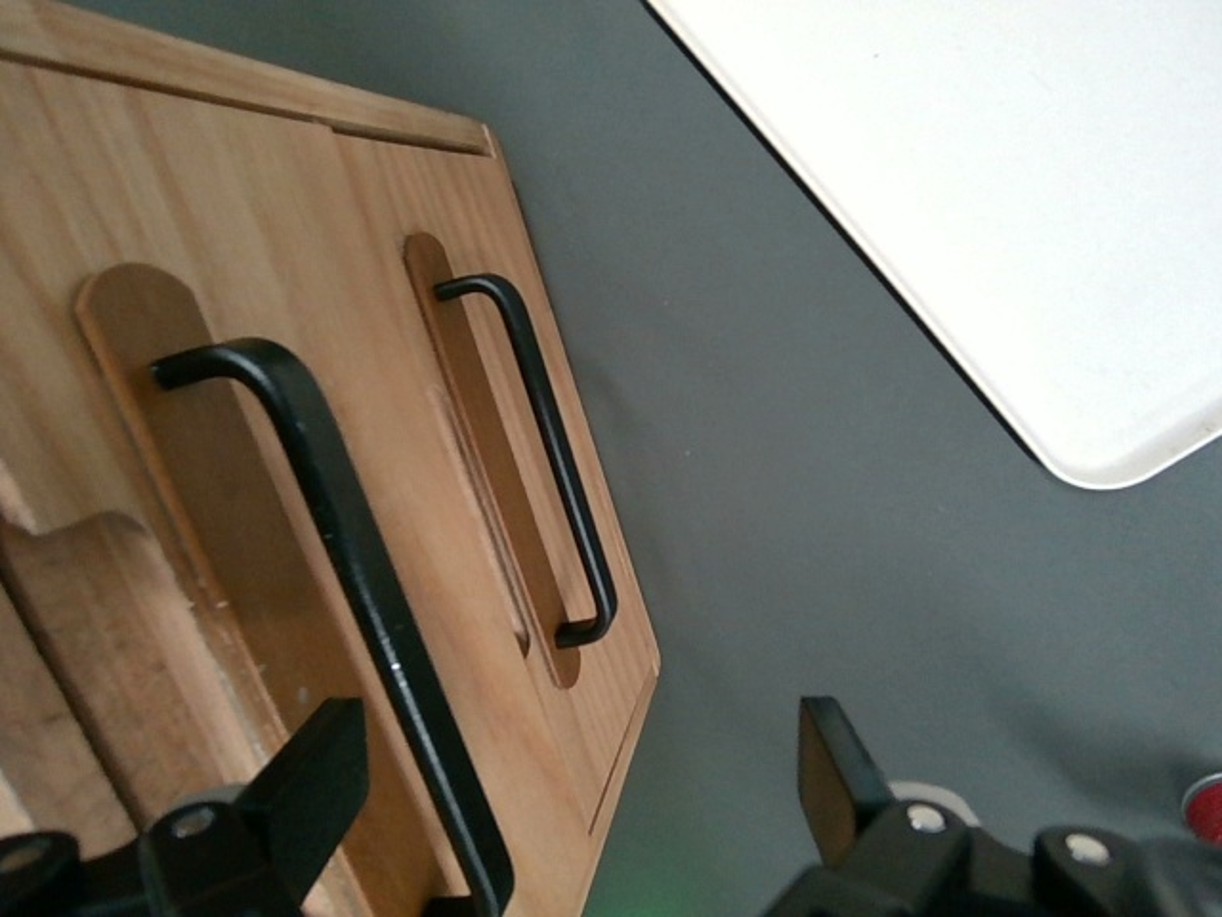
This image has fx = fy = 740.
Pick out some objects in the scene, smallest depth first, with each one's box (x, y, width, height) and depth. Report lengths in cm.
1. wooden cabinet: [0, 0, 659, 917]; 16.2 cm
2. white tray: [649, 0, 573, 489]; 34.7 cm

